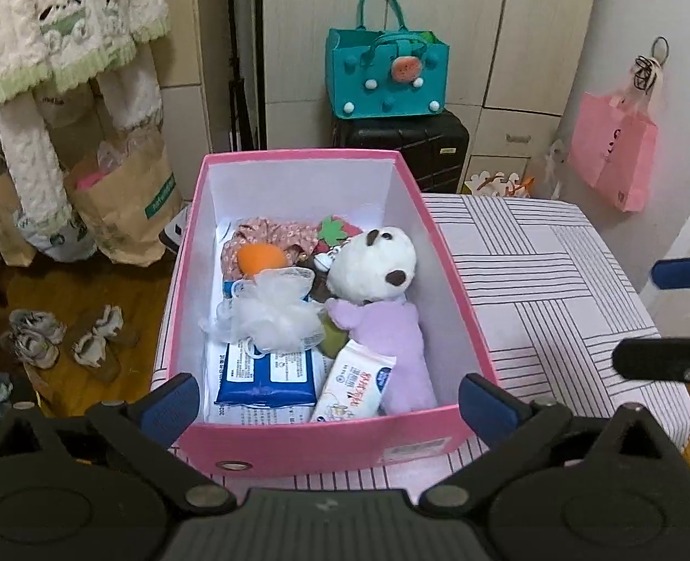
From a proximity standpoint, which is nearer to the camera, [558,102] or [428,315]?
[428,315]

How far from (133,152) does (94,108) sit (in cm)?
32.4

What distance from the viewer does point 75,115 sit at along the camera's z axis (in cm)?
101.7

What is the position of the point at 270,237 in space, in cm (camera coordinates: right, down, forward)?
(-7.7, -4.5, 42.1)

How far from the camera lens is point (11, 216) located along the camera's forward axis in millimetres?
919

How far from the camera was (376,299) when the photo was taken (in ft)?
1.203

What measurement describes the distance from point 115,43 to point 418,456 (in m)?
0.994

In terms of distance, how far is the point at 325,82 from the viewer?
101.6 centimetres

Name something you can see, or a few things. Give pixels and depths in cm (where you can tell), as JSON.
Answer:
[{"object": "desk", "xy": [540, 273], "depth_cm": 47.2}, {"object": "black suitcase", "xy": [403, 141]}, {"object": "white mesh bath puff", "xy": [274, 314]}, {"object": "orange sponge", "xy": [260, 259], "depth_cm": 36.7}, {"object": "pink box", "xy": [320, 437], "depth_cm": 22.5}, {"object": "teal felt bag", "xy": [389, 75], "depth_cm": 89.9}]

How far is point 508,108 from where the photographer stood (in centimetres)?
119.6

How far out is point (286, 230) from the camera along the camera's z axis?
413 millimetres

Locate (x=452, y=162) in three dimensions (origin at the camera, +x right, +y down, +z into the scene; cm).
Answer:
(29.7, -32.2, 106.0)

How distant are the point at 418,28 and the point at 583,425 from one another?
45.51 inches

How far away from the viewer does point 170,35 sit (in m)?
0.950

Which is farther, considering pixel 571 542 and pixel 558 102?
pixel 558 102

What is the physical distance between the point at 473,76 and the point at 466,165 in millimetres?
333

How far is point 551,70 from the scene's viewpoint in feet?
3.600
